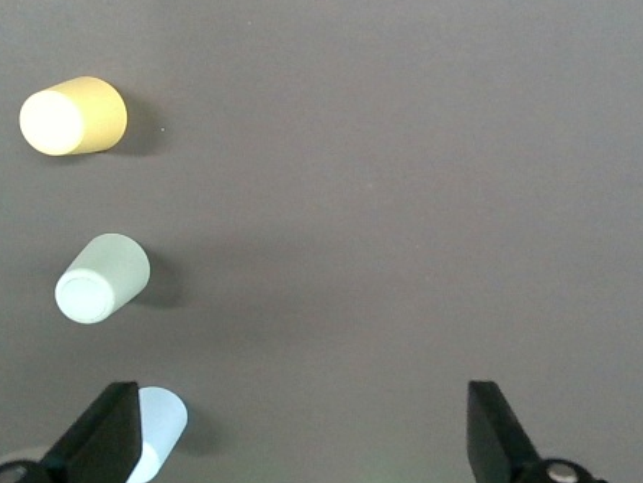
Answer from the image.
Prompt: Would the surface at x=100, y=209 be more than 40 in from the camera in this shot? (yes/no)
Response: no

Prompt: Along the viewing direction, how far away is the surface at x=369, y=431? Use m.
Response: 0.682 m

